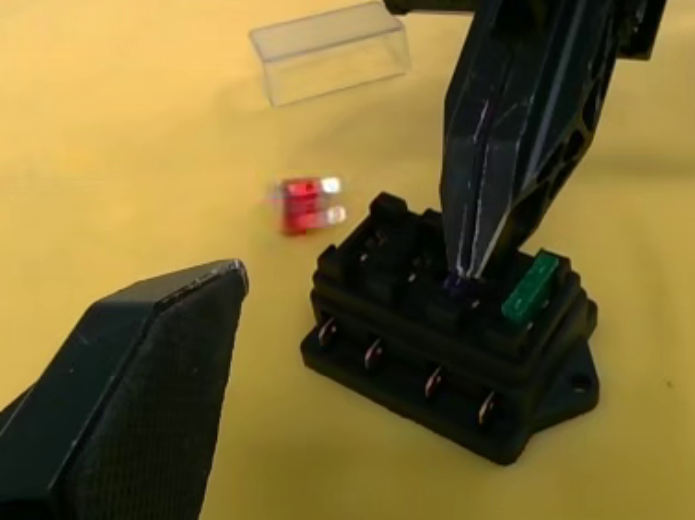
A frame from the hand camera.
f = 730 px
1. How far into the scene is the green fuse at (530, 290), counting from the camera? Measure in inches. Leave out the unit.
6.4
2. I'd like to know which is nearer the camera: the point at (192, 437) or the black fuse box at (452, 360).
point at (192, 437)
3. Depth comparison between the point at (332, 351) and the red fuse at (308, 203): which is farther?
red fuse at (308, 203)
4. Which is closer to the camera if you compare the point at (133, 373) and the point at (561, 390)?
point at (133, 373)
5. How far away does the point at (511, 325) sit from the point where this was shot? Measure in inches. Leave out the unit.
6.3
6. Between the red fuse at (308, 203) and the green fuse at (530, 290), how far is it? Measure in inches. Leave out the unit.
4.0
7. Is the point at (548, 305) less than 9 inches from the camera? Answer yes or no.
yes
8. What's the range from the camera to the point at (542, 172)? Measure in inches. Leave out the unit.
5.9
